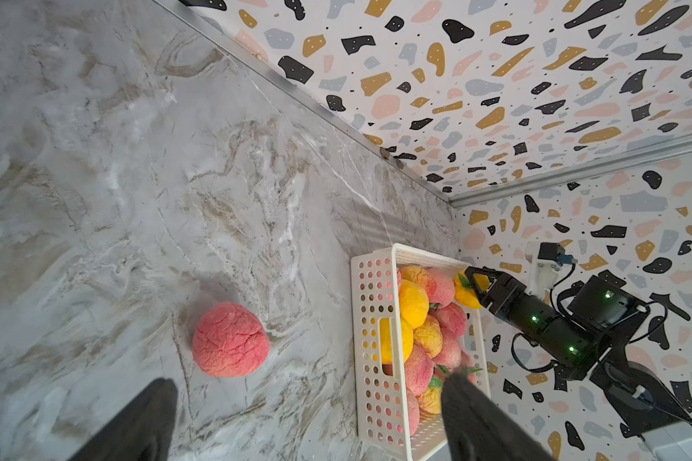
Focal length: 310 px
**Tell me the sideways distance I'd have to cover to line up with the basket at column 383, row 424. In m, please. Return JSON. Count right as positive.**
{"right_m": 0.091}

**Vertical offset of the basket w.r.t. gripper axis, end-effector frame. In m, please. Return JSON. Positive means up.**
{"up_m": -0.296}

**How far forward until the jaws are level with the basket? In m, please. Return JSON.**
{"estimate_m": 0.168}

